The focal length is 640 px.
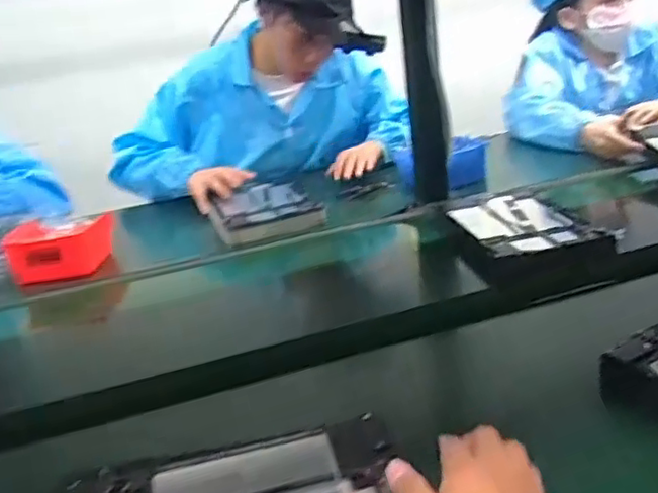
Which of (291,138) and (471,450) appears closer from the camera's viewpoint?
(471,450)

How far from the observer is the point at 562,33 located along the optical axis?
148.2 cm

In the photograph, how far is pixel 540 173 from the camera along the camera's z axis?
1320mm

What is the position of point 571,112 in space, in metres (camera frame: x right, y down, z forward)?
(0.460, -0.254, 1.206)

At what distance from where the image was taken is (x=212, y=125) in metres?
1.295

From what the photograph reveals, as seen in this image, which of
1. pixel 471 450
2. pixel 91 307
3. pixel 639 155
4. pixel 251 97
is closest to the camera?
pixel 471 450

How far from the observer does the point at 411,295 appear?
1248 millimetres

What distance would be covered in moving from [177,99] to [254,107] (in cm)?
15.5

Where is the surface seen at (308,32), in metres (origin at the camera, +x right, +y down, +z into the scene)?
(-0.035, -0.369, 1.097)

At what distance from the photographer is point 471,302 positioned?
84.5 centimetres

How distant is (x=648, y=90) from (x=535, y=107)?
387mm

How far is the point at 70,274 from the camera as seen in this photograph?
91.5 centimetres

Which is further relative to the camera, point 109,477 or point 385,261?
point 385,261

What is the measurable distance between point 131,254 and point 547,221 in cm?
81.3

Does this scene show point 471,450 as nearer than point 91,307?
Yes

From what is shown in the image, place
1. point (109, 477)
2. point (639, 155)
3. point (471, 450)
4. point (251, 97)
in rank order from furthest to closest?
point (251, 97)
point (639, 155)
point (109, 477)
point (471, 450)

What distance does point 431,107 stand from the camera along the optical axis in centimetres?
95.4

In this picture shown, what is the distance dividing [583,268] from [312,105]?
696 millimetres

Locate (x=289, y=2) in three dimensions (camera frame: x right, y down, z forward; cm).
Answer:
(-6.7, -41.4, 107.8)

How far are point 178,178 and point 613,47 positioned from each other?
3.305ft

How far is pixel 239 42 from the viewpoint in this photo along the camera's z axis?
1235 mm

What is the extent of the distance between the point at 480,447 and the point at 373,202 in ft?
2.635

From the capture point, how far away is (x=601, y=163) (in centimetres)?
115.5
